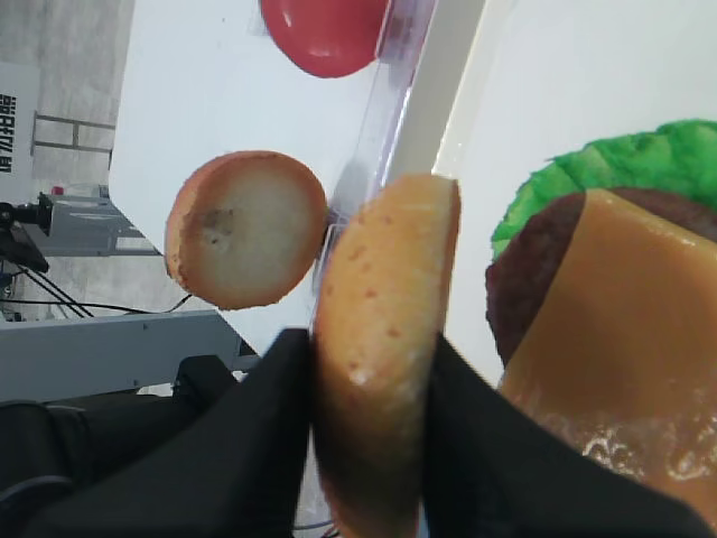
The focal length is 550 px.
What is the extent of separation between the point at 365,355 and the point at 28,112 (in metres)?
2.713

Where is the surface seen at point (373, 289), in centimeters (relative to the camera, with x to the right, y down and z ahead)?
(0.2, 0.7, 10.4)

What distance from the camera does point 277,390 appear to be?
0.090 metres

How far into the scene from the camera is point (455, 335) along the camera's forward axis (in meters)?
0.279

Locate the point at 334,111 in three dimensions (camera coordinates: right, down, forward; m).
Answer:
(-0.018, -0.090, 0.352)

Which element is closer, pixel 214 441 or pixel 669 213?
pixel 214 441

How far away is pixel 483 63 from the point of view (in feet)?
0.873

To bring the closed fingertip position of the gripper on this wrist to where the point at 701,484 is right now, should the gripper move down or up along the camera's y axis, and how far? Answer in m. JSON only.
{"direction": "down", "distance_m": 0.037}

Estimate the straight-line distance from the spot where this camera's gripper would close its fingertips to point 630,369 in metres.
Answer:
0.090

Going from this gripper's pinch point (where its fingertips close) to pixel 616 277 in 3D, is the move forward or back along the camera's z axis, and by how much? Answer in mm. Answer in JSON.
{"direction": "forward", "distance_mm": 43}

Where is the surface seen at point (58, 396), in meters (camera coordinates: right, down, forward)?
(-0.492, 0.235, 0.896)

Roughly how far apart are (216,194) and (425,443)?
0.702ft

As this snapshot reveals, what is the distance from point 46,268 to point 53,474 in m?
0.770

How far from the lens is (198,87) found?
19.17 inches

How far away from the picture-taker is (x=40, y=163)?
11.351ft

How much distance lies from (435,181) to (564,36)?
0.496 ft

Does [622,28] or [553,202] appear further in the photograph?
[622,28]

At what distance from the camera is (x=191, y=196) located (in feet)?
0.918

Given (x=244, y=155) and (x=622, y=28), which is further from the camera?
(x=244, y=155)

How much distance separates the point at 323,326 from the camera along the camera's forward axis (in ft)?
0.361

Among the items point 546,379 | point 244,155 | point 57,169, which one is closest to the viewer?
point 546,379

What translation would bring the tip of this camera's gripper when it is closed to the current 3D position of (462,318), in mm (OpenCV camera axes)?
(51, 9, 153)

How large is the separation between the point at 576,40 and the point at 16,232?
1135 millimetres

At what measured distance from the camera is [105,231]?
1235mm

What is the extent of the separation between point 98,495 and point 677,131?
19.1cm

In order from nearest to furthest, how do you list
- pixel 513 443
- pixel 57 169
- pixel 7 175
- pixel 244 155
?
1. pixel 513 443
2. pixel 244 155
3. pixel 7 175
4. pixel 57 169

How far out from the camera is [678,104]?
0.203 m
